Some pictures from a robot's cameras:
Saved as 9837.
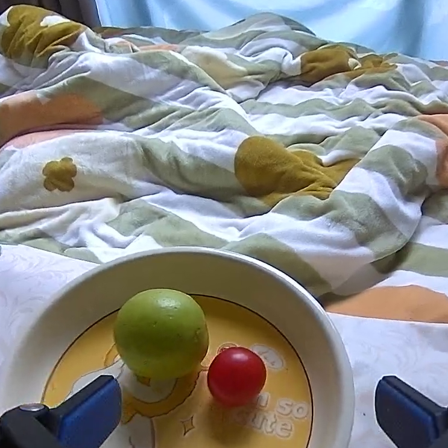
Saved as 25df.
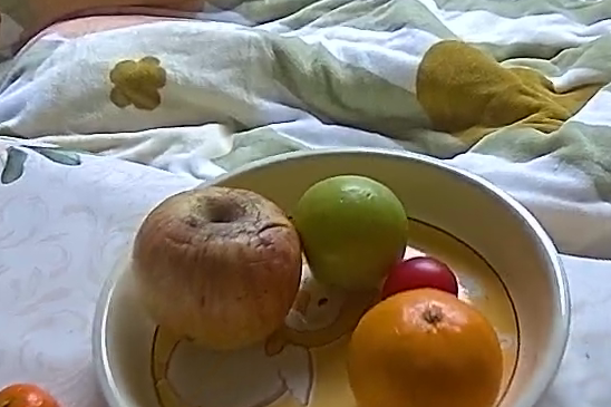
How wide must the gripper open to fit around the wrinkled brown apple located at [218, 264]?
approximately 6.8 cm
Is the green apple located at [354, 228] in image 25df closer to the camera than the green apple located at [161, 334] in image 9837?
no
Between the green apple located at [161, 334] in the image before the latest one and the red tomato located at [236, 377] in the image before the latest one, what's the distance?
approximately 4.4 cm
